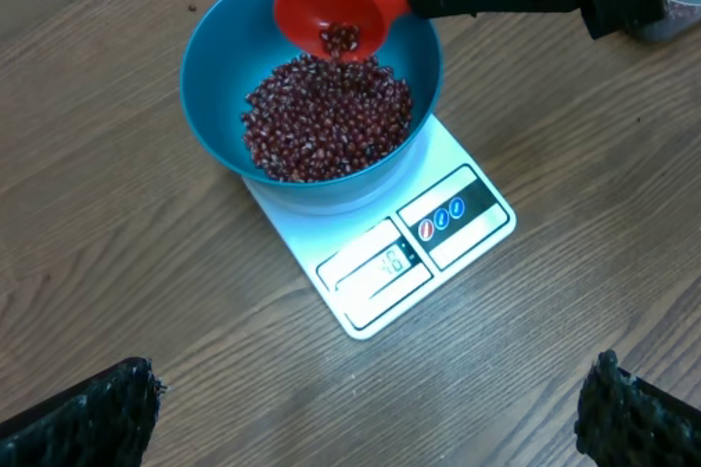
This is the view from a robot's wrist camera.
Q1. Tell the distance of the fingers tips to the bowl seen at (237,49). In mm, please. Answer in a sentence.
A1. The separation between the fingertips and the bowl seen at (237,49) measures 299 millimetres.

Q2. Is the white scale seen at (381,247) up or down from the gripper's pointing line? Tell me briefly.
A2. Move the gripper down.

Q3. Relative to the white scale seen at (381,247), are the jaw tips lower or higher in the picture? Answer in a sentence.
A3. In the picture, the jaw tips appear lower than the white scale seen at (381,247).

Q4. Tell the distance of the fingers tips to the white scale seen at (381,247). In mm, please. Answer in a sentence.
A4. The separation between the fingertips and the white scale seen at (381,247) measures 236 millimetres.

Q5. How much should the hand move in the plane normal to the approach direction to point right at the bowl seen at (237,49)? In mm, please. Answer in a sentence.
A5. Move the gripper 100 millimetres to the left and 44 millimetres up.

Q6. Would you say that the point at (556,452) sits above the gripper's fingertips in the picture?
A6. No.

